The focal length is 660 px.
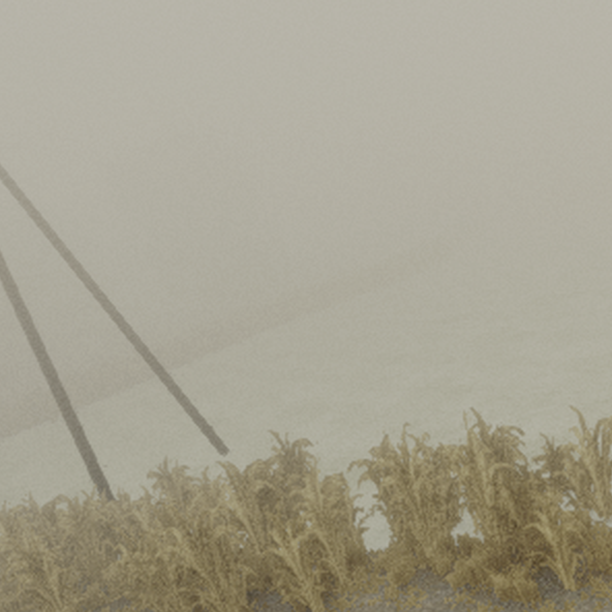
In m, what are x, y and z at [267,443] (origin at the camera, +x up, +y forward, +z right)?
(-4.39, 20.84, -1.12)

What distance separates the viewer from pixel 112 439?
103 ft

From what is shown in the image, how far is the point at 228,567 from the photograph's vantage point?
367 inches

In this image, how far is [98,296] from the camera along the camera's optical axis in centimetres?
1810

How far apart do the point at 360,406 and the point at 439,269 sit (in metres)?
33.6

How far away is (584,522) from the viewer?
319 inches

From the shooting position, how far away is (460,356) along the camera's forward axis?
2329 centimetres

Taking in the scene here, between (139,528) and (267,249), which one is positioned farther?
(267,249)

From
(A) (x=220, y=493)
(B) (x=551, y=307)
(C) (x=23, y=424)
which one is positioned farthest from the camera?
(C) (x=23, y=424)

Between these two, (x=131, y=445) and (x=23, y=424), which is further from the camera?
(x=23, y=424)

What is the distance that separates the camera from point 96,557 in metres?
12.5

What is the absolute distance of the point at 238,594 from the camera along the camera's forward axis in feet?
30.7

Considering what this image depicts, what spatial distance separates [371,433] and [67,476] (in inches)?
566

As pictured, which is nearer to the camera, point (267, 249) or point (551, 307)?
point (551, 307)

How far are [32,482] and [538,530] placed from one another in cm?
2489

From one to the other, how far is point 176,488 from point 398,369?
11.8m

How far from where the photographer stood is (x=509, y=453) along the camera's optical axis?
30.9ft

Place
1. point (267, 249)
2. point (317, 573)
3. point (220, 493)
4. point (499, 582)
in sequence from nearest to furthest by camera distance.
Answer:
point (499, 582) < point (317, 573) < point (220, 493) < point (267, 249)

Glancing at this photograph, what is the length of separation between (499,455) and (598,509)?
1657mm
